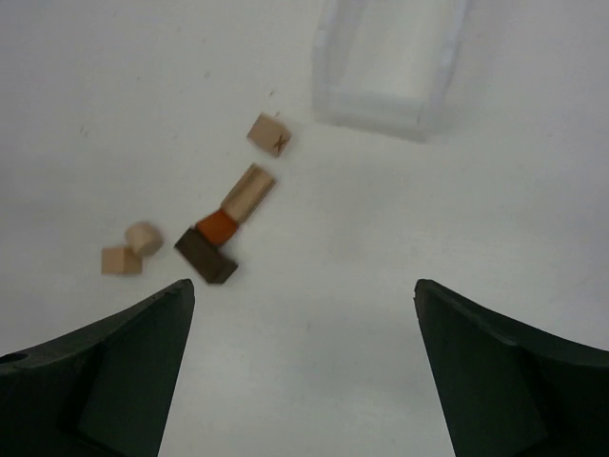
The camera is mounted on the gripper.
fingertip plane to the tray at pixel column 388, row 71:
28.4cm
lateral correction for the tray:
Right
